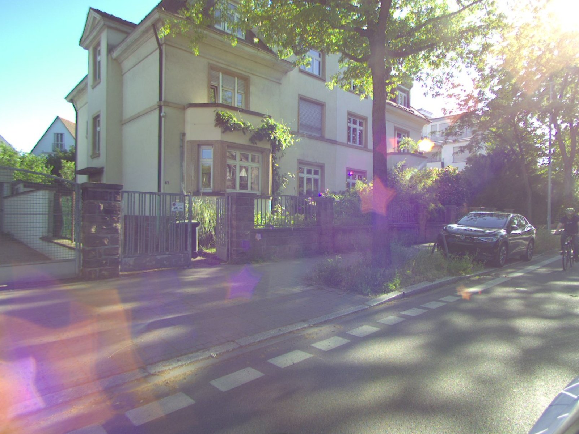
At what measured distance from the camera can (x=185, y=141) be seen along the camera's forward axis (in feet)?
44.4

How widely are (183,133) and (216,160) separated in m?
1.68

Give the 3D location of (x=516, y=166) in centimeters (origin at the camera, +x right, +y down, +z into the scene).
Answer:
(1656, -352, 2643)

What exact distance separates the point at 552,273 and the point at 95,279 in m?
11.0

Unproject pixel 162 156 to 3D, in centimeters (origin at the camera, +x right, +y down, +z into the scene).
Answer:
(-468, -212, 1309)

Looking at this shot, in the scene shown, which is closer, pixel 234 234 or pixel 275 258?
pixel 234 234

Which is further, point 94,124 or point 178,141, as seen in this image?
point 94,124

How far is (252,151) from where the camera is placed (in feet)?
47.6

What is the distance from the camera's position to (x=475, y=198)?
1094 inches

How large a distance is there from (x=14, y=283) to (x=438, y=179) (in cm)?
2066

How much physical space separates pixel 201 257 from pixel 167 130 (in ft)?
17.8

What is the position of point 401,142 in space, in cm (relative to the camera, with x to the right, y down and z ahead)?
(734, -472, 2357)

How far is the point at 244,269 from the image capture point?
27.2 feet

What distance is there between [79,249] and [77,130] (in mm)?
18145

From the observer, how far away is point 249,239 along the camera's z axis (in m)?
9.49

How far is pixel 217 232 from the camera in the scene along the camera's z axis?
10296mm

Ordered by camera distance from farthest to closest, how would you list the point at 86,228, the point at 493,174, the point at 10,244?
the point at 493,174 > the point at 10,244 > the point at 86,228

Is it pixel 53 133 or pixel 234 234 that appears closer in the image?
pixel 234 234

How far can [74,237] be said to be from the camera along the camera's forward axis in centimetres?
681

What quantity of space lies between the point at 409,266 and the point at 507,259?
5175mm

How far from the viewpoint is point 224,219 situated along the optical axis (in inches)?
379

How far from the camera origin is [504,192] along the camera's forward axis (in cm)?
2641

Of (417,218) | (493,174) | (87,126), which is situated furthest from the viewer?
(493,174)
